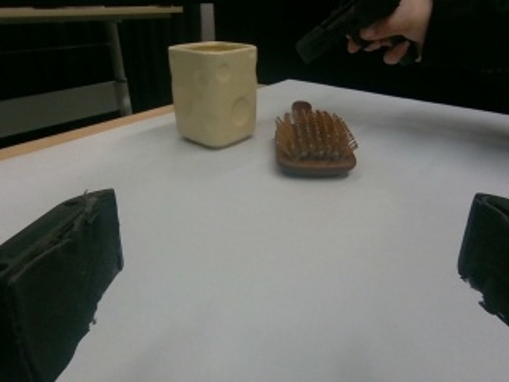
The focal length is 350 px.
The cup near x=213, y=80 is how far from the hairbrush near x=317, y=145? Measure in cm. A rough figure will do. Around 13 centimeters
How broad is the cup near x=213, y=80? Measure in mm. Around 96 millimeters
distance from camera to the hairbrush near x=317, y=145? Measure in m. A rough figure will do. Around 0.35 meters
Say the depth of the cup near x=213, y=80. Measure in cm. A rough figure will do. Around 37 centimeters
